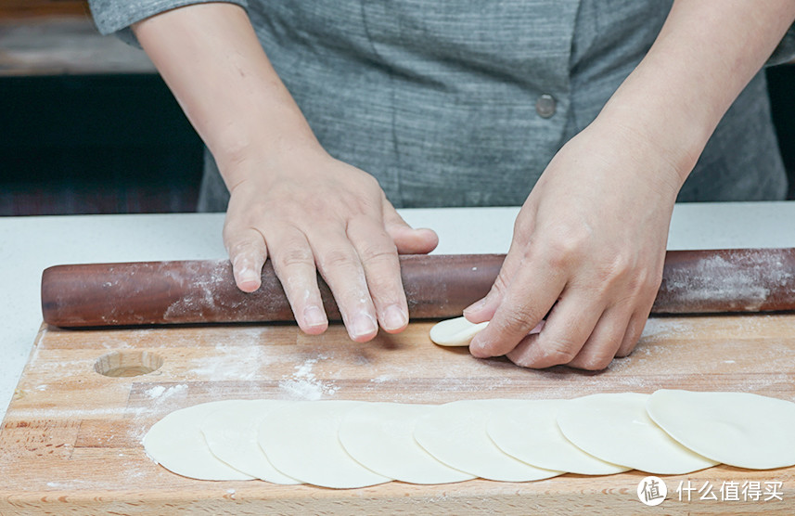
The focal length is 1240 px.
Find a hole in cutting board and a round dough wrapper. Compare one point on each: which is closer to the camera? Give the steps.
Hole in cutting board: pixel (127, 363), depth: about 72.7 cm
Round dough wrapper: pixel (624, 433), depth: about 64.0 cm
Comparison: 64.0 < 72.7
Answer: round dough wrapper
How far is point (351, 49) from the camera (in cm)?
91.3
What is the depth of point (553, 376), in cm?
70.3
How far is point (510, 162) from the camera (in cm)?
93.0
